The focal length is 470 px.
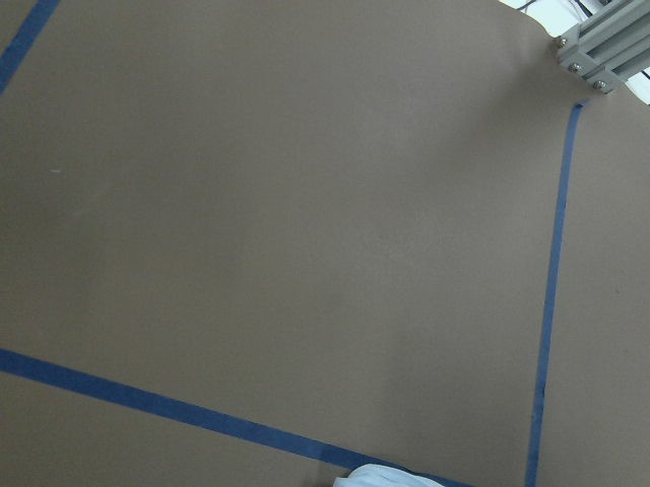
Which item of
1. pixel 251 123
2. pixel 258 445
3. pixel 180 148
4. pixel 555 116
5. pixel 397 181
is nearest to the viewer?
pixel 258 445

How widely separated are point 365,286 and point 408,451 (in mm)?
107

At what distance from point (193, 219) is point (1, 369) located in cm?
12.0

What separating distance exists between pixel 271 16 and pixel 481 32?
0.19 m

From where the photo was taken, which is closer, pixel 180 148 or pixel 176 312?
pixel 176 312

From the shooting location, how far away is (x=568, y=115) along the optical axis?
42.7cm

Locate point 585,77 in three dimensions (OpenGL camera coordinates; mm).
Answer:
(242, 157, -439)

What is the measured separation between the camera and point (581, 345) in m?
0.37

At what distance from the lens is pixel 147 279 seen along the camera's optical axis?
0.26 m

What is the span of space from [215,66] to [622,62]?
35.3cm

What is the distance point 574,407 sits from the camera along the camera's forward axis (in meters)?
0.36

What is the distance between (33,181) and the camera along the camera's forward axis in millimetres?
249

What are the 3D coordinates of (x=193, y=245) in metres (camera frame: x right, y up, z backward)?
(-0.077, 0.001, -0.275)

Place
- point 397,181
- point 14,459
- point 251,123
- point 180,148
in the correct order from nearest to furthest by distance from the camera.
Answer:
point 14,459, point 180,148, point 251,123, point 397,181

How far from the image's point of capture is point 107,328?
0.814 feet

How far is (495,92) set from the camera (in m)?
0.40

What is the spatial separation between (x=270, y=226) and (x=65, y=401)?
0.14 m

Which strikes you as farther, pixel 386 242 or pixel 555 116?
pixel 555 116

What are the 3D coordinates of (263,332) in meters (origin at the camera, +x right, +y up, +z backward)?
(-0.037, -0.051, -0.279)

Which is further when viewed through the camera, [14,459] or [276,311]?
[276,311]

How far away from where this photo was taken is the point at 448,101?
14.82 inches

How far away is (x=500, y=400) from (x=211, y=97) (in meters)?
0.28

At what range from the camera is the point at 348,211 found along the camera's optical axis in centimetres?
32.0
